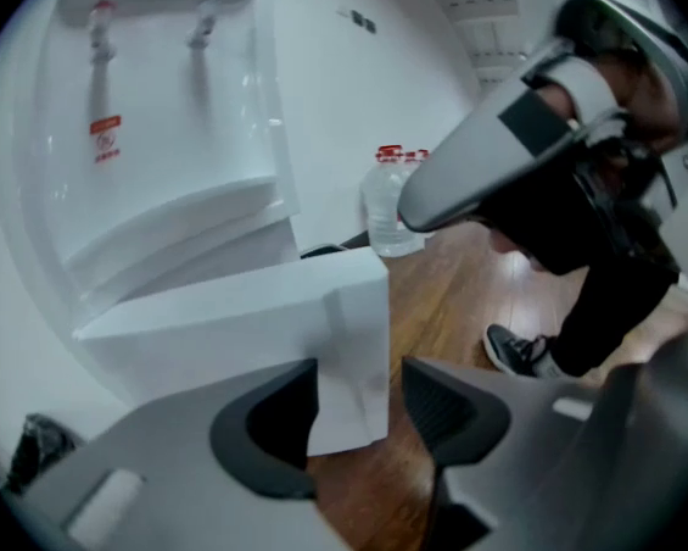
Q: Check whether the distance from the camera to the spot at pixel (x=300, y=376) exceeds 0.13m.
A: No
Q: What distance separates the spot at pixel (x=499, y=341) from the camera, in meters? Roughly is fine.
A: Approximately 0.36m.
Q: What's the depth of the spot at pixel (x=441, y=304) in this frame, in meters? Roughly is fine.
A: Its depth is about 0.55m.
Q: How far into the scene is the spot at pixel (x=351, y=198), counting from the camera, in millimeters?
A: The camera is 838mm from the spot at pixel (x=351, y=198).
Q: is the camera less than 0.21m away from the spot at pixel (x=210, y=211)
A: Yes
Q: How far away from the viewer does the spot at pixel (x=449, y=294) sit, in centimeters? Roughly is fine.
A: Depth: 58cm.
